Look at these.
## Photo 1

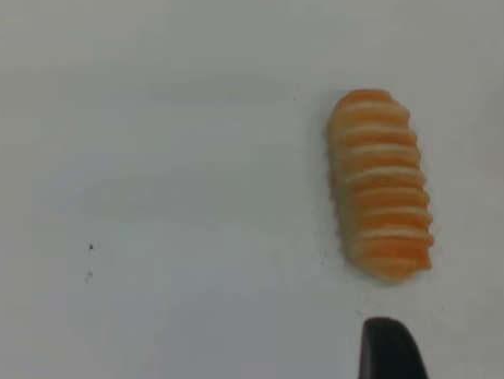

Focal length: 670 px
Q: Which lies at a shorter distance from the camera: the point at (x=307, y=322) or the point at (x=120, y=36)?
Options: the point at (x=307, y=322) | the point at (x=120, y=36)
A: the point at (x=307, y=322)
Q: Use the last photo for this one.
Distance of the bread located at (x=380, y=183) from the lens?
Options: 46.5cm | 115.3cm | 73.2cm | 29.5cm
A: 46.5cm
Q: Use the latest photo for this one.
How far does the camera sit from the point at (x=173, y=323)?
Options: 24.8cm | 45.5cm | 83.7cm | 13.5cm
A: 45.5cm
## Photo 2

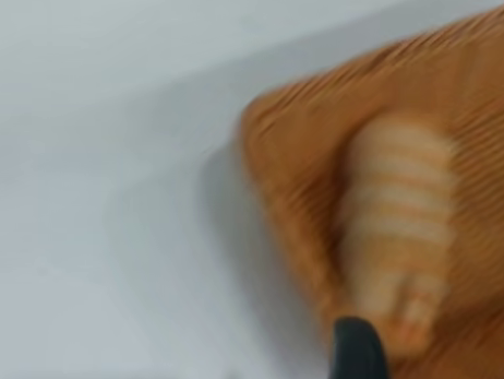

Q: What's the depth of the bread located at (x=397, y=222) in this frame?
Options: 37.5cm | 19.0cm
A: 37.5cm
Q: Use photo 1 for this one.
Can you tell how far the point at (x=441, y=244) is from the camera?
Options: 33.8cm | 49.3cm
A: 49.3cm
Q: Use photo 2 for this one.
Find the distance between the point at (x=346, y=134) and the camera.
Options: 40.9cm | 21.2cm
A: 40.9cm
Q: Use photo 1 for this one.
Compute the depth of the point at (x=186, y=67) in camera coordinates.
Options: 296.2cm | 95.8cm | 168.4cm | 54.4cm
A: 54.4cm
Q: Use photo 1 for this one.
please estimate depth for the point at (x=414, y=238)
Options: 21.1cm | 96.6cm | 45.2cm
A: 45.2cm
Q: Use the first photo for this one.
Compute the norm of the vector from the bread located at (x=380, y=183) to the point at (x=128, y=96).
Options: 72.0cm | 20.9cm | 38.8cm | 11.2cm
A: 20.9cm
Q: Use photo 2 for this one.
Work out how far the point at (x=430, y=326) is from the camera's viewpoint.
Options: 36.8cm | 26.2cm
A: 36.8cm
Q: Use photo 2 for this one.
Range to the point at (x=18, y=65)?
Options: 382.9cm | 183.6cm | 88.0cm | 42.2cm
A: 42.2cm
